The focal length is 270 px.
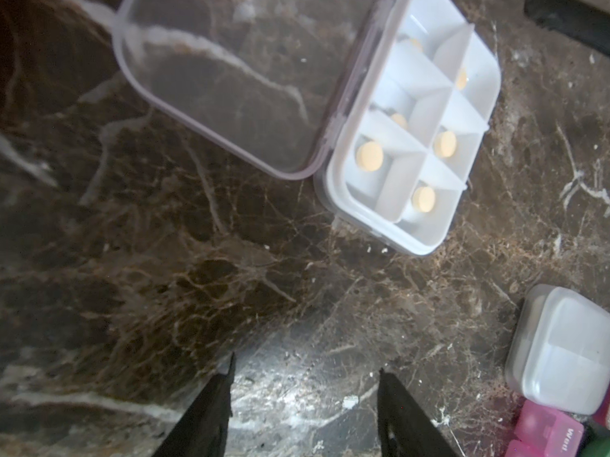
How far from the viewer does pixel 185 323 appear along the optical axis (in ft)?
0.319

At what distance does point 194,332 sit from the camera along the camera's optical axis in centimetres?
9.9

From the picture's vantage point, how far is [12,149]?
2.96 inches

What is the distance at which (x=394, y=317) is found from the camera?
5.43 inches

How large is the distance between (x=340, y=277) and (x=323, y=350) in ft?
0.104

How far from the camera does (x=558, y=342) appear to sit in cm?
17.1

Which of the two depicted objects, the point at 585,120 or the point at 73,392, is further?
the point at 585,120

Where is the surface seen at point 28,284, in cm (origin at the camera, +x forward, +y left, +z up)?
(7.8, 8.1, -1.5)

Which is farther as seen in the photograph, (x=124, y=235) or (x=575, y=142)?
(x=575, y=142)

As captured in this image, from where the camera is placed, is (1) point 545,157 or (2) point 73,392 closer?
(2) point 73,392

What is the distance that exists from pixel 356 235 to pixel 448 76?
0.235 ft

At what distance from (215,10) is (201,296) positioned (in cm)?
9.2

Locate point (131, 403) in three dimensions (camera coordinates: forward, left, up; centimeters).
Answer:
(9.2, 5.9, -5.6)

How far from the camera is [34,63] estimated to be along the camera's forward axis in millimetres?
76

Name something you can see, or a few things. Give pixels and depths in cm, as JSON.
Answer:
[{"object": "white pillbox", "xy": [414, 138], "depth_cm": 10.7}, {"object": "bare marble table", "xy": [126, 266], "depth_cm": 8.8}]

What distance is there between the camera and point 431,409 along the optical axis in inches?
6.13

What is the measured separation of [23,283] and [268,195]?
78 millimetres

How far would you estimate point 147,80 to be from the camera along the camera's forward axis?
0.285ft
